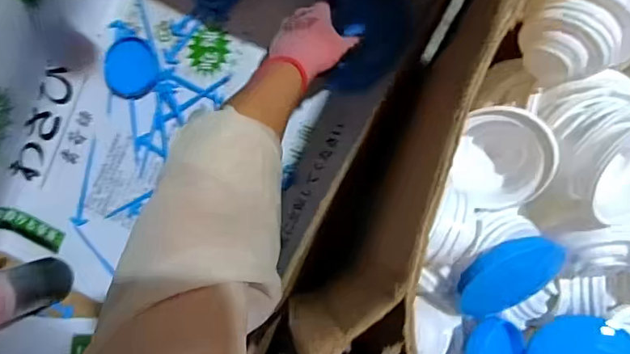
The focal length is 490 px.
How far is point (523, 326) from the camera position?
0.447 metres

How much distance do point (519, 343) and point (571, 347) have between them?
0.131ft

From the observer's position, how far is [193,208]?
31.5 cm

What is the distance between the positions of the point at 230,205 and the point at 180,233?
0.044 metres

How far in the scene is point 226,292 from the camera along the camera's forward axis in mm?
281

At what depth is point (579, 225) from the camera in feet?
1.290

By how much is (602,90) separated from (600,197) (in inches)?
3.09

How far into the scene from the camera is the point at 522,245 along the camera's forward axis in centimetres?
38.7

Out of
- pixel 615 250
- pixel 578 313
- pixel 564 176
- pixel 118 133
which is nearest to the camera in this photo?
pixel 564 176

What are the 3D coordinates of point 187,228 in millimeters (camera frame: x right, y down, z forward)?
(-85, 34, 305)

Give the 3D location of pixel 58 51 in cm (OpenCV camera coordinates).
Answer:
(-35.7, -17.5, 63.6)

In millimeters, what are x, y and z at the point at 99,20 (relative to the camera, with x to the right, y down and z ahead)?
(-309, -222, 666)

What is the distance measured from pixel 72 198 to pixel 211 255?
47.4cm

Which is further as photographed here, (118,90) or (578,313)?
(118,90)

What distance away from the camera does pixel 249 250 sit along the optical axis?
12.93 inches

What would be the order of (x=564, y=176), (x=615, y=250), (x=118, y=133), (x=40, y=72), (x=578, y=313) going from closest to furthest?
(x=564, y=176)
(x=615, y=250)
(x=578, y=313)
(x=40, y=72)
(x=118, y=133)

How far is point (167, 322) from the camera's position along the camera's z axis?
23.9 cm

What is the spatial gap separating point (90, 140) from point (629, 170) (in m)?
0.614

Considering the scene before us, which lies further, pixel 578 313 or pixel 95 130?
pixel 95 130

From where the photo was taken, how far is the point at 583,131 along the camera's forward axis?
0.367 m

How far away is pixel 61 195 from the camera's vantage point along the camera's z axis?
674 mm

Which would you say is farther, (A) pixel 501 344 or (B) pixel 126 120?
(B) pixel 126 120
